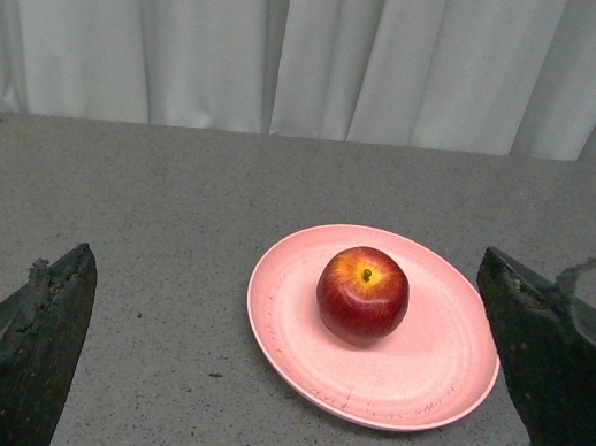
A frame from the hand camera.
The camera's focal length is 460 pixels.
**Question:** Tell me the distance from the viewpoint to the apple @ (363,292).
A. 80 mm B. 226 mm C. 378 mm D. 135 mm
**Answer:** C. 378 mm

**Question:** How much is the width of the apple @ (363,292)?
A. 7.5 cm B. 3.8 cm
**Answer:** A. 7.5 cm

